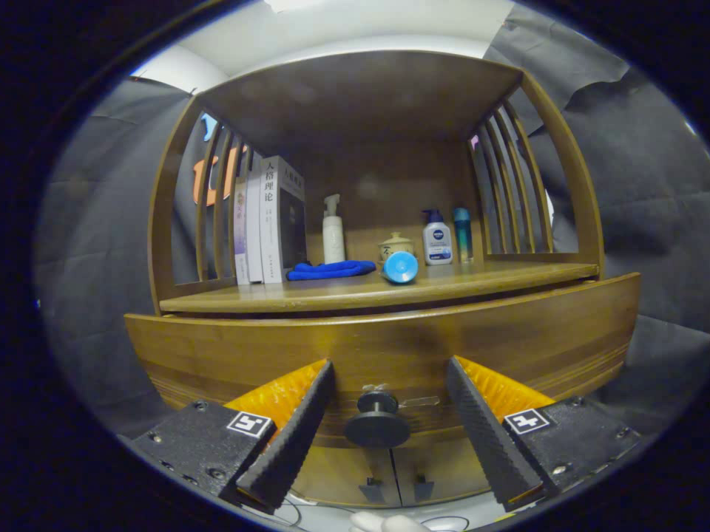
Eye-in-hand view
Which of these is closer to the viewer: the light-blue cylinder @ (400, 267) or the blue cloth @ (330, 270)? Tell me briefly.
It looks like the light-blue cylinder is nearer.
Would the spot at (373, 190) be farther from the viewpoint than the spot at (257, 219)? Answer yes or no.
Yes.
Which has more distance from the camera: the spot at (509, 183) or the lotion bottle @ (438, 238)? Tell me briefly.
It's the lotion bottle @ (438, 238).
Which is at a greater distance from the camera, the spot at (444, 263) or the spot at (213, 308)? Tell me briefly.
I'd go with the spot at (444, 263).
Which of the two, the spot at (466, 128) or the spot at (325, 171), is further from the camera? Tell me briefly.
The spot at (325, 171), by depth.
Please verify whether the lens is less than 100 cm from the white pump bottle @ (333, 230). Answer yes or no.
Yes.
